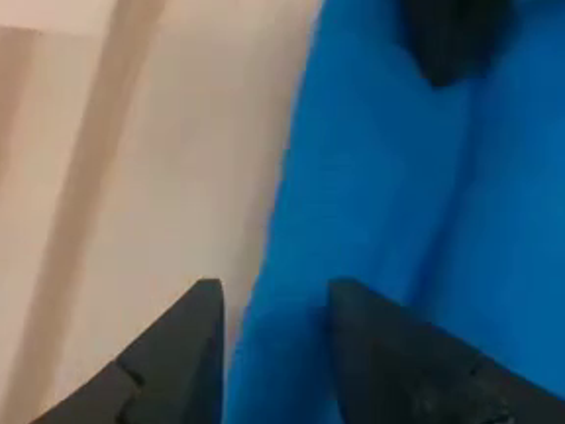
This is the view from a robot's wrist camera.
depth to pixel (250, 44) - 17.4 centimeters
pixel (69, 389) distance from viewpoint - 13.0 centimeters
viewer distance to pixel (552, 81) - 16.3 centimeters
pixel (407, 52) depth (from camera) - 16.0 centimeters
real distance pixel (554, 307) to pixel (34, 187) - 11.8 centimeters
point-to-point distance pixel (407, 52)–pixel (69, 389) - 11.2 centimeters
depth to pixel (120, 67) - 16.7 centimeters
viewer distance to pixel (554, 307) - 13.5 centimeters
